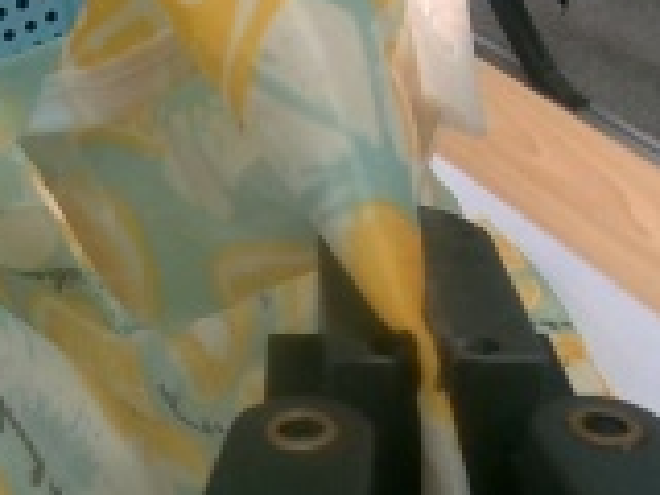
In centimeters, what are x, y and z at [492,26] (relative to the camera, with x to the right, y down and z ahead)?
(29.9, -40.7, 164.9)

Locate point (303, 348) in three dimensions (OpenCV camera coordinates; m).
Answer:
(-0.003, 0.010, 0.089)

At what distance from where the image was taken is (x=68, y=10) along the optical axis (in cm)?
57.8

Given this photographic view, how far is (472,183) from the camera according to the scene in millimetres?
495

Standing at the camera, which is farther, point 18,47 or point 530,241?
point 18,47

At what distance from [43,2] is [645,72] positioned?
1.24 metres

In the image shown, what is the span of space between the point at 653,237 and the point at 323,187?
1.377 feet

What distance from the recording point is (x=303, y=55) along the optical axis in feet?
0.33

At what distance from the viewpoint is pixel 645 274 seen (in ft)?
1.52

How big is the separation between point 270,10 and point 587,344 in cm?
33.1

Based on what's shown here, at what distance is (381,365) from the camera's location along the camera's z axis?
0.08 meters

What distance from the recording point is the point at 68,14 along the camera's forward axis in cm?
58.1

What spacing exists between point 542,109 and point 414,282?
1.613 ft

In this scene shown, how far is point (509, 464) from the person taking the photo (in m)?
0.08

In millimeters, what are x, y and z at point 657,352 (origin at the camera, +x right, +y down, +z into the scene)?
(144, 46, 397)

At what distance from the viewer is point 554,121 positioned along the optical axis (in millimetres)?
550

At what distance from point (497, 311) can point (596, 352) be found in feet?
1.09

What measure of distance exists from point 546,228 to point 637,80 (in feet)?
3.81

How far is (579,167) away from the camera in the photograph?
0.52 meters
